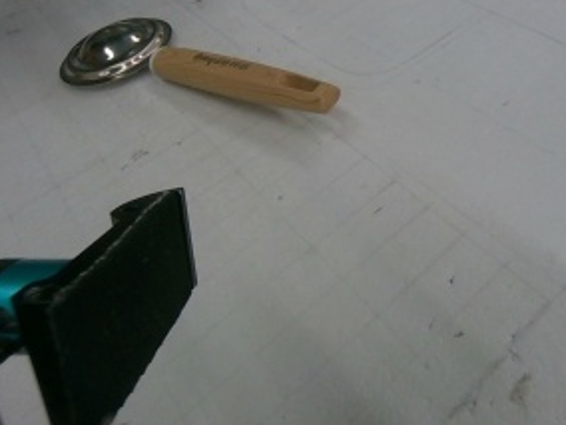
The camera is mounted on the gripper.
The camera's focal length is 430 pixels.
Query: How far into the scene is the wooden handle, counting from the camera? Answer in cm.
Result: 21.0
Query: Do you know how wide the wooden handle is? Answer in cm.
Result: 1.8
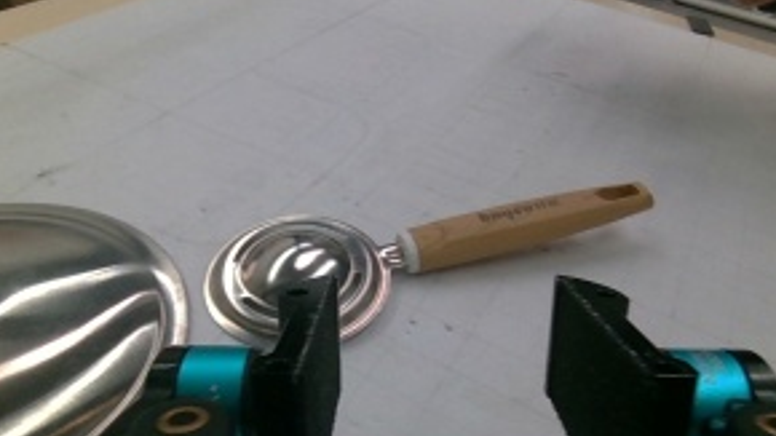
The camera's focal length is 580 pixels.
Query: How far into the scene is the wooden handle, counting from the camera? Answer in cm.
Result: 24.6
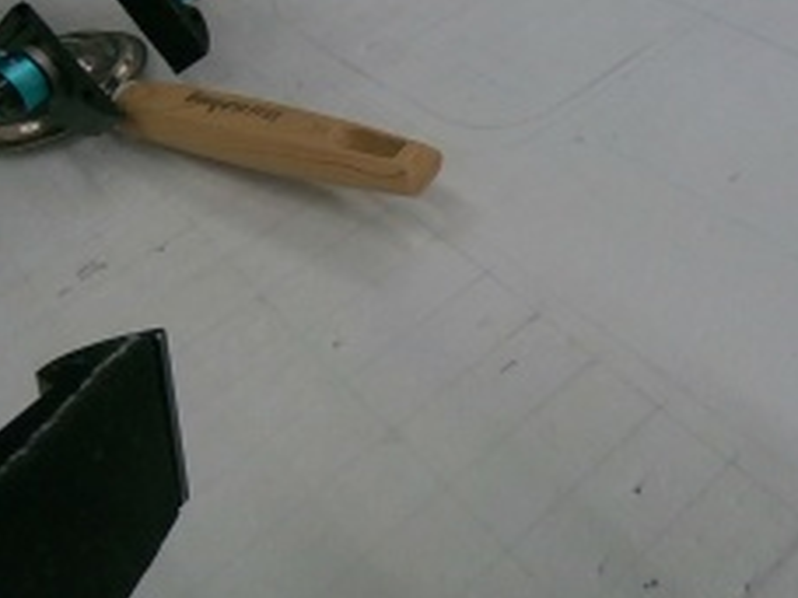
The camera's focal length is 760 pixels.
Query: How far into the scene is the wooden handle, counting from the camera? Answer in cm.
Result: 21.0
